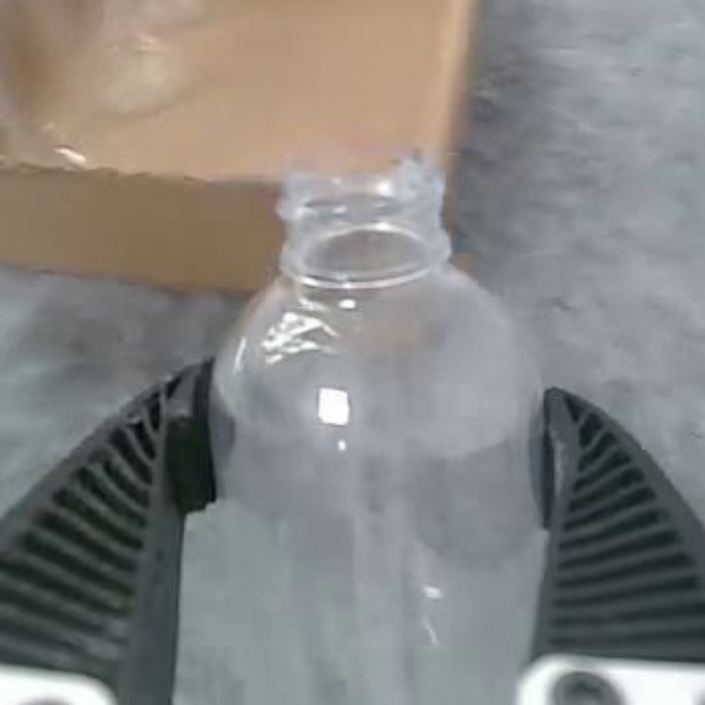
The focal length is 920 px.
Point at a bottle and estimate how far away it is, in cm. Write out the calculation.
Pixel: (377, 395)
Opposite edges: (213, 434), (530, 434)
Apparent size = 530 - 213 = 317 px
Real size ~ 4.2 cm
Distance = focal length * real size / apparent size = 920 * 4.2 / 317 = 12.2 cm
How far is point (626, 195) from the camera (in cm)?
31.5
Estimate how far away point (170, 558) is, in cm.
10.3
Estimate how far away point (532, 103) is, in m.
0.349
